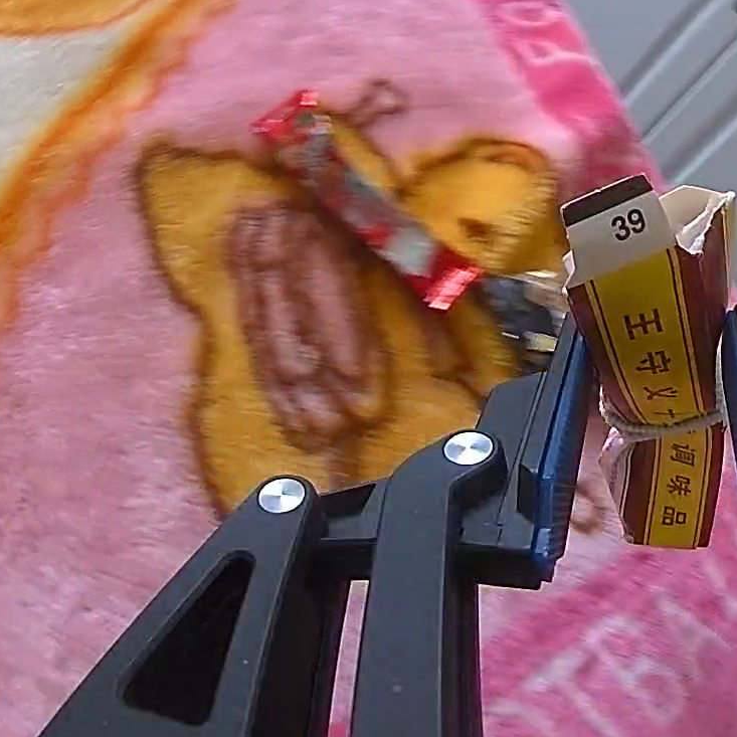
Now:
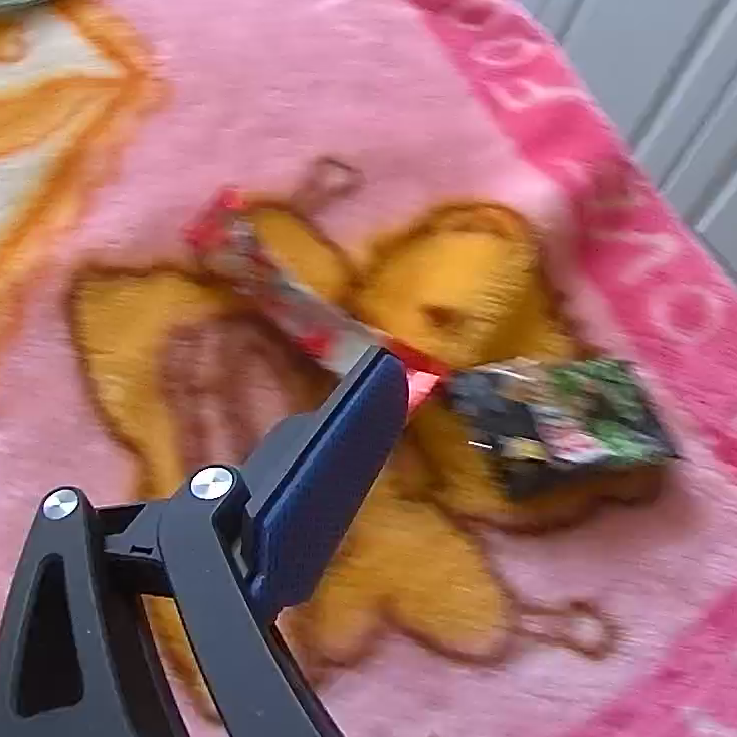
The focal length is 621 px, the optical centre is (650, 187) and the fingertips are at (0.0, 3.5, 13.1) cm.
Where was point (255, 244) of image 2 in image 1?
[333, 144]
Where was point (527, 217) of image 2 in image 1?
[547, 157]
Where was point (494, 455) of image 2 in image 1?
[520, 346]
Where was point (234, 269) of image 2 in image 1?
[306, 164]
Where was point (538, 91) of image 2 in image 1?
[556, 52]
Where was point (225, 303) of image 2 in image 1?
[288, 192]
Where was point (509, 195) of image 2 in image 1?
[531, 137]
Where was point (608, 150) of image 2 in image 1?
[613, 112]
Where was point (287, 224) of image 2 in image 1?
[345, 132]
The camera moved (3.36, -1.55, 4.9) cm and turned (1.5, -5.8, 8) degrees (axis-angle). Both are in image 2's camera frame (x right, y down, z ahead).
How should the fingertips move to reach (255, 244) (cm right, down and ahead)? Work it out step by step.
In image 1: (333, 144)
Lens distortion: too large to triangulate
Estimated depth ≈ 18.3 cm
Right of the camera ≈ -13.7 cm
Down from the camera ≈ 2.0 cm
From the fingertips = (right, down, depth) − fingertips = (-13.7, 2.0, 18.3) − (0.0, 3.5, 13.1) = (-13.7, -1.5, 5.2) cm
If I closed now, would that point be between the fingertips? no
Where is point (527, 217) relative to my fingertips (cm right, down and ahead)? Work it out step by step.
In image 1: (547, 157)
Lens distortion: small
With the camera's turn undone = (547, 157) rotated by (-1.5, 5.8, -8) degrees = (609, 184)
Shift in x = 609 − 527 = 82 px
Pixels from centre = 609 − 650 = -41 px
Depth = (focal length × move right − pixels from centre × move ahead) / shift = (621 × 3.36 − (-41) × 4.9) / 82 = (2086.56 − (-200.9)) / 82 = 2287.46 / 82 = 27.9 cm
Right of the camera = (x − centre x) × depth / focal length = (527 − 650) × 27.9 / 621 = -5.5 cm
Down from the camera = (y − centre y) × depth / focal length = (217 − 187) × 27.9 / 621 = 1.3 cm
From the fingertips = (right, down, depth) − fingertips = (-5.5, 1.3, 27.9) − (0.0, 3.5, 13.1) = (-5.5, -2.2, 14.8) cm
If I closed now, would that point be between the fingertips? no
